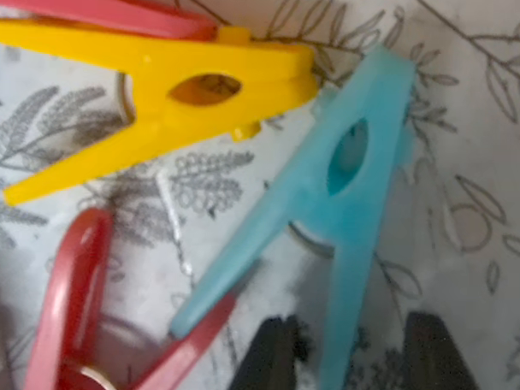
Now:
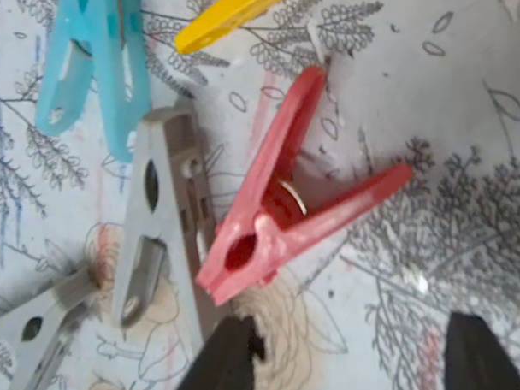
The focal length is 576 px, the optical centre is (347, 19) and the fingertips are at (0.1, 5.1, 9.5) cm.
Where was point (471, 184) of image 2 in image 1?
[358, 373]
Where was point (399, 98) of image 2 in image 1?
[272, 270]
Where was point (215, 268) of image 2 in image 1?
out of view
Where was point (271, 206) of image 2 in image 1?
out of view
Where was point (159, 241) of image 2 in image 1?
out of view
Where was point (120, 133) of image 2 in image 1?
out of view
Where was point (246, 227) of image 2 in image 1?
out of view
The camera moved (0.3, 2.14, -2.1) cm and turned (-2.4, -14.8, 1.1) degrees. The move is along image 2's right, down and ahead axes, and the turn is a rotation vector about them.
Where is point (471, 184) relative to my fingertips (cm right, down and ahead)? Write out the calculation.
Match in image 1: (358, 373)
Lens distortion: small
With the camera's turn undone = (358, 373) rotated by (2.4, 14.8, -1.1) degrees = (516, 352)
Parallax in y = 352 - 184 = 168 px
Pixels from centre = 352 - 19 = 333 px
Depth = (focal length * move down - pixels from centre * move ahead) / parallax = (576 * 2.14 - 333 * (-2.1)) / 168 = (1232.64 - (-699.3)) / 168 = 1931.94 / 168 = 11.5 cm
Right of the camera ≈ 2.5 cm
Down from the camera ≈ 3.1 cm
From the fingertips = (right, down, depth) - fingertips = (2.5, 3.1, 11.5) - (0.1, 5.1, 9.5) = (2.4, -2.0, 2.0) cm
Between the fingers? no
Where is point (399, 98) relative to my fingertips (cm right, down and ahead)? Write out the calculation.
Match in image 1: (272, 270)
Lens distortion: small
With the camera's turn undone = (272, 270) rotated by (2.4, 14.8, -1.1) degrees = (426, 242)
Parallax in y = 242 - 98 = 144 px
Pixels from centre = 242 - 19 = 223 px
Depth = (focal length * move down - pixels from centre * move ahead) / parallax = (576 * 2.14 - 223 * (-2.1)) / 144 = (1232.64 - (-468.3)) / 144 = 1700.94 / 144 = 11.8 cm
Right of the camera = (x - centre x) * depth / focal length = (399 - 347) * 11.8 / 576 = 1.1 cm
Down from the camera = (y - centre y) * depth / focal length = (98 - 19) * 11.8 / 576 = 1.6 cm
From the fingertips = (right, down, depth) - fingertips = (1.1, 1.6, 11.8) - (0.1, 5.1, 9.5) = (1.0, -3.5, 2.3) cm
Between the fingers? no
